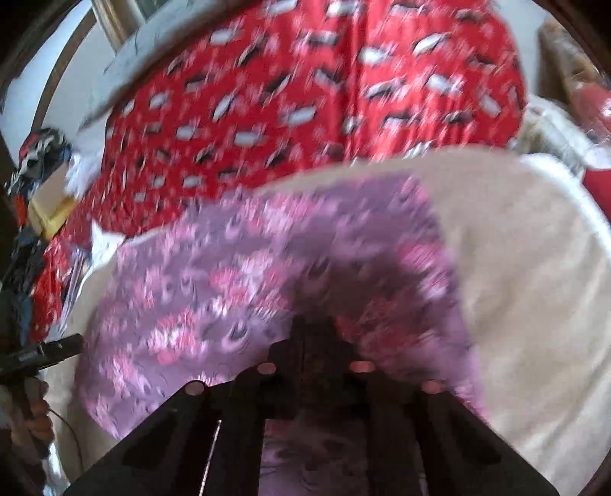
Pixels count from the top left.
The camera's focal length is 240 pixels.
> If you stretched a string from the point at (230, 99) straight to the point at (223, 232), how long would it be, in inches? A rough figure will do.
My estimate is 8 inches.
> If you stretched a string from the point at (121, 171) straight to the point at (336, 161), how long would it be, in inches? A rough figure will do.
My estimate is 18 inches.
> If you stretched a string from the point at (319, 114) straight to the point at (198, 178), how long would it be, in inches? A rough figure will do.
My estimate is 9 inches.
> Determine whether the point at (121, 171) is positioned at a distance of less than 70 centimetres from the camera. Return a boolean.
true
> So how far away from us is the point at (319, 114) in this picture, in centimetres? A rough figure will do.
The depth is 27 centimetres.
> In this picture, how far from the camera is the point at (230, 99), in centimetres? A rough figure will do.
26 centimetres, roughly.
